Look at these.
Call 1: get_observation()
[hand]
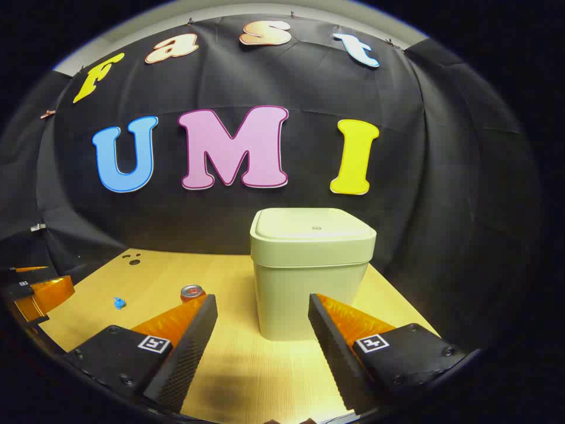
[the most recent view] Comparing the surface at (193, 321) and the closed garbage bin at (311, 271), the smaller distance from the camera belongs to the surface at (193, 321).
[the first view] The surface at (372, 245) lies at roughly 261 mm from the camera.
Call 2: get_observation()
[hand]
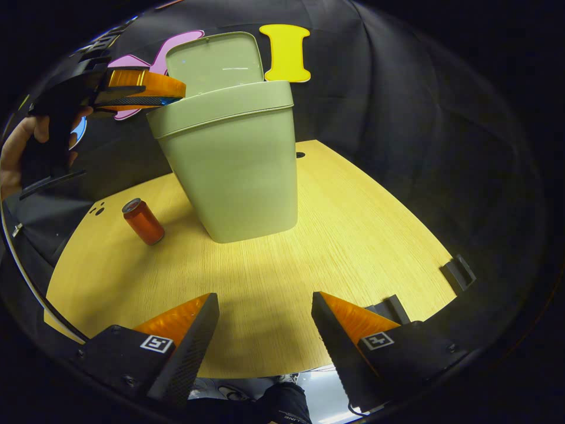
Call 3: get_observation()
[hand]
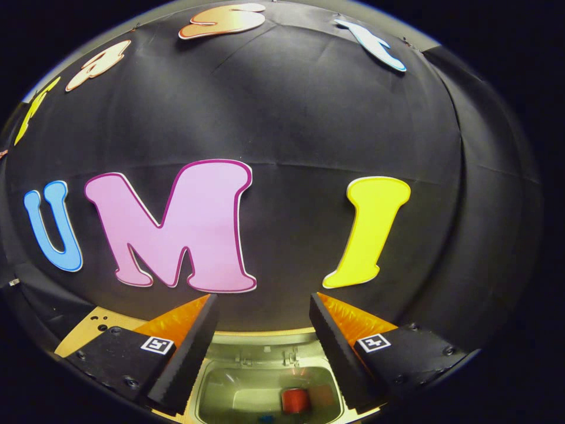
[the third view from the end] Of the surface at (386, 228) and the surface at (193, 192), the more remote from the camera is the surface at (386, 228).
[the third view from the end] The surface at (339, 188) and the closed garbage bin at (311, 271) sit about 445 mm from each other.
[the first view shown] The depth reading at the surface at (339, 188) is 630 mm.
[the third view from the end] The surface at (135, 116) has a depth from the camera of 420 mm.
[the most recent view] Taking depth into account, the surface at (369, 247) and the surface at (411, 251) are 167 mm apart.
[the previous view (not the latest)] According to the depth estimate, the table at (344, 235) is 318 mm from the camera.
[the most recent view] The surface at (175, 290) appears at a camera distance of 342 mm.
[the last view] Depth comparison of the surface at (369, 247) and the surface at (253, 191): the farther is the surface at (369, 247).
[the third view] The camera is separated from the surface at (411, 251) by 406 mm.
